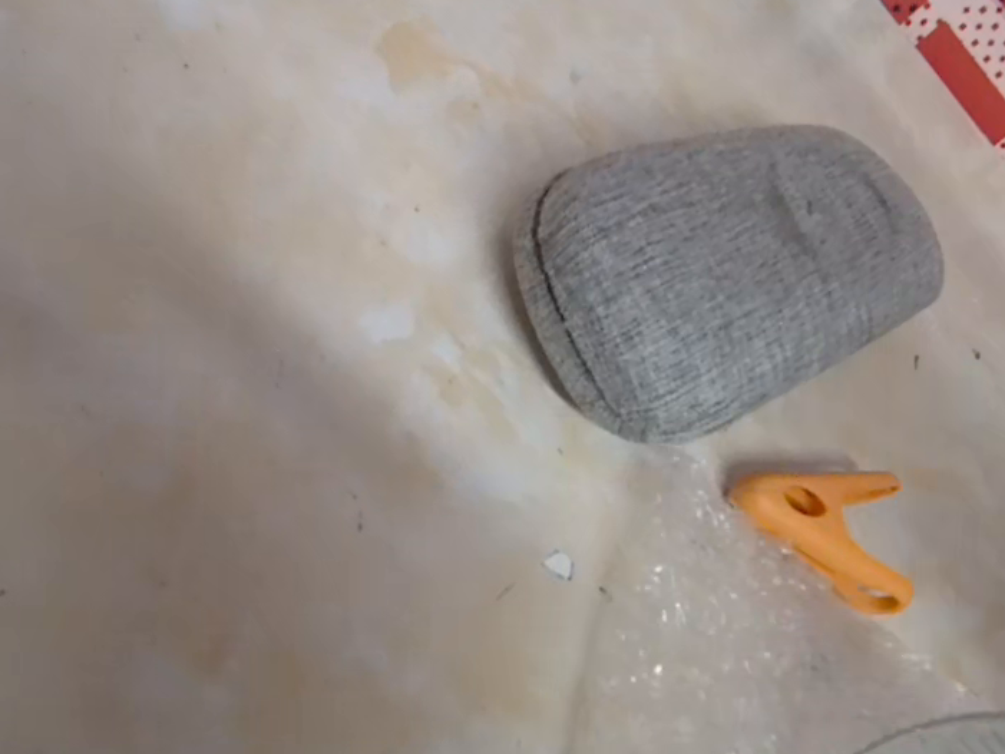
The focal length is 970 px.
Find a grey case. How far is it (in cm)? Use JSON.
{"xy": [729, 274], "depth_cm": 20.1}
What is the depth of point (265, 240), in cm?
17.7
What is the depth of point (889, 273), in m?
0.25
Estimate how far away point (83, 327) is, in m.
0.15
